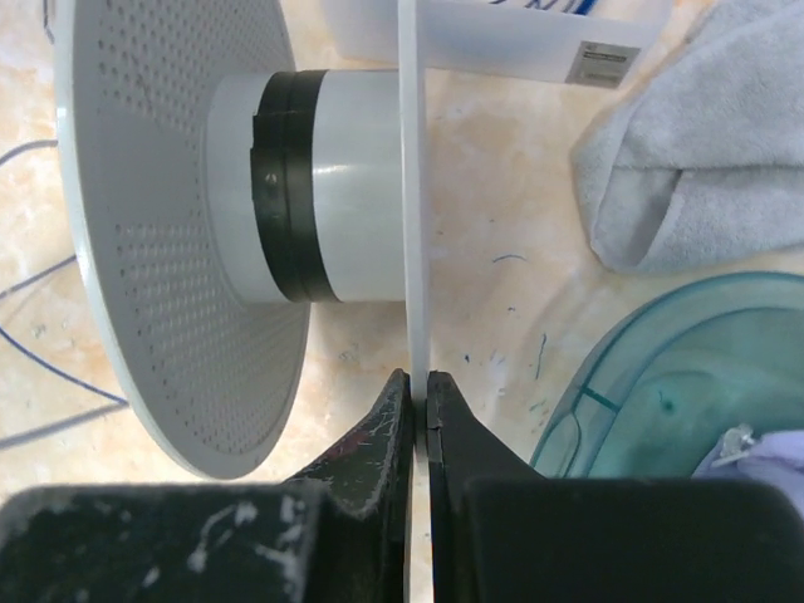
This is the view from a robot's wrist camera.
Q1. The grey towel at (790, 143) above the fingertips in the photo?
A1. Yes.

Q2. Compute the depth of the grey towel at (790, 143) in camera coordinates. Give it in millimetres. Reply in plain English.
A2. Depth: 256 millimeters.

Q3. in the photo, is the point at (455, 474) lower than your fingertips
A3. Yes.

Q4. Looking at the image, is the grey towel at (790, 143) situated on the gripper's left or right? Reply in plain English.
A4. right

